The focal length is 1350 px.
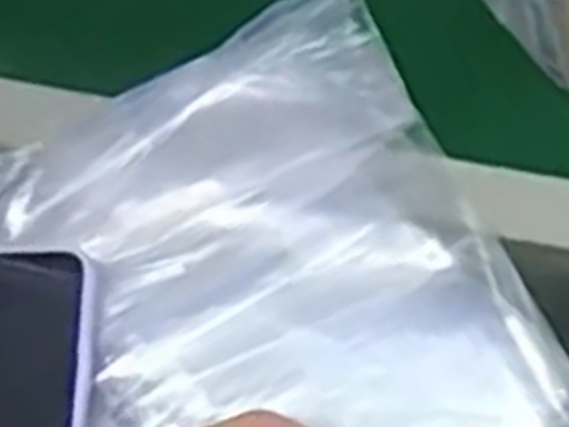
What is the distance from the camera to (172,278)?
553 mm

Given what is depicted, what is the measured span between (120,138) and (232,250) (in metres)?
0.07

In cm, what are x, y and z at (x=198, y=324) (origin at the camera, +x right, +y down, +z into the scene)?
(-3.4, 4.4, 54.6)

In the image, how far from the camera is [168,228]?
564 mm

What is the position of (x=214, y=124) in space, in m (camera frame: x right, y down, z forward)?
(-0.029, -0.037, 0.564)

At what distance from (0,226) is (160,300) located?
0.07 meters

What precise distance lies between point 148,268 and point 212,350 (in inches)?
1.76

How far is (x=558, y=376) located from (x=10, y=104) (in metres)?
0.26

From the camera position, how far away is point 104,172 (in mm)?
570

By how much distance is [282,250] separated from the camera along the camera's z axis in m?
0.55

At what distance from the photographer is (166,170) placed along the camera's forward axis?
56.6 cm

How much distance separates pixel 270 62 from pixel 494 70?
116 mm

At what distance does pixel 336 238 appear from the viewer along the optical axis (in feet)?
1.82

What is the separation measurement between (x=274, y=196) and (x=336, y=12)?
8.1cm

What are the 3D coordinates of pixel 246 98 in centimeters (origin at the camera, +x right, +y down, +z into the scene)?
(-1.6, -4.8, 56.4)

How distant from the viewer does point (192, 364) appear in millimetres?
540

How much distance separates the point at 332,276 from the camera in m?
0.54

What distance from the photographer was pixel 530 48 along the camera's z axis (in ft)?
1.89
